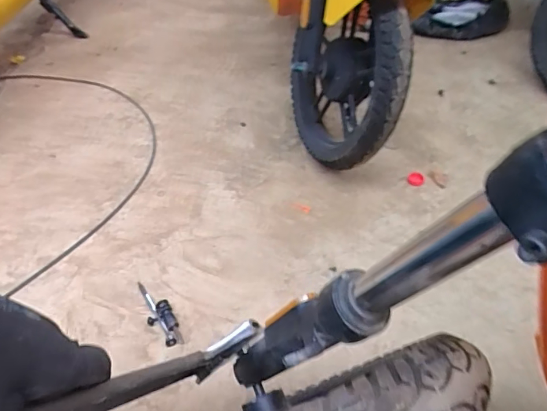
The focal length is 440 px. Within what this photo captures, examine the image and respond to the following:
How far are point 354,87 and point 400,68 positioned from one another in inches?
5.75

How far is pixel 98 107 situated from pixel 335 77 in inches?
27.37

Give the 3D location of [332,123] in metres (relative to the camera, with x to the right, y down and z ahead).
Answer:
(0.140, -0.195, 1.049)

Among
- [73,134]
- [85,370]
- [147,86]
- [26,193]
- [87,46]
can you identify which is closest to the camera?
[85,370]

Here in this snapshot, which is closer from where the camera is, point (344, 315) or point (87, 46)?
point (344, 315)

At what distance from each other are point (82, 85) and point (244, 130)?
0.546 m

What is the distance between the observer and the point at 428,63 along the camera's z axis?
1.249 meters

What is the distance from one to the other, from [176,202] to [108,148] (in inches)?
10.37

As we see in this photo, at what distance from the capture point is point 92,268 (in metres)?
0.802

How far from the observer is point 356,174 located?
38.04 inches

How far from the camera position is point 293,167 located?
3.188ft

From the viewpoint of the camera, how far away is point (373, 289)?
0.265 metres

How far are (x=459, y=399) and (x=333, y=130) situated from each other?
827 millimetres

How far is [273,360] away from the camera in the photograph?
36.9 cm

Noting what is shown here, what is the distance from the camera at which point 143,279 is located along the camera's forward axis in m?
0.774

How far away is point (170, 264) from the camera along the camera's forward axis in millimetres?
795

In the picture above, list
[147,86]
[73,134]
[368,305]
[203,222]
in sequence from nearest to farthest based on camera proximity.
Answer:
1. [368,305]
2. [203,222]
3. [73,134]
4. [147,86]

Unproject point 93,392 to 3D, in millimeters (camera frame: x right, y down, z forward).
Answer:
(-108, 112, 266)

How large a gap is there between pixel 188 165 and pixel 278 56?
55.5cm

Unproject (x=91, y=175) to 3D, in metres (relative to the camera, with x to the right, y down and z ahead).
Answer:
(-0.408, -0.068, 0.992)

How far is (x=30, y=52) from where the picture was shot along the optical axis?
57.29 inches

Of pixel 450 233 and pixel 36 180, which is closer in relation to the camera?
pixel 450 233

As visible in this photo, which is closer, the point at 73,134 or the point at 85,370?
the point at 85,370
